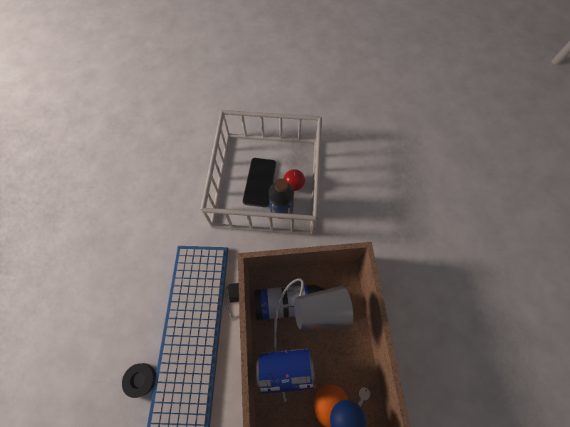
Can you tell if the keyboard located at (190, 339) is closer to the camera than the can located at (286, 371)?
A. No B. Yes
A
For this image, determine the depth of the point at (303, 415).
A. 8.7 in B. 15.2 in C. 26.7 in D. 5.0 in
C
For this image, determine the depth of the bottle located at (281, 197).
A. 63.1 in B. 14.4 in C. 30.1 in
C
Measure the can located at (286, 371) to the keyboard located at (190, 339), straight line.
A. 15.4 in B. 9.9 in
B
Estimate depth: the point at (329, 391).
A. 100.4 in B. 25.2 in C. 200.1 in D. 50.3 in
B
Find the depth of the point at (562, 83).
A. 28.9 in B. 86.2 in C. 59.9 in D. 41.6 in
D
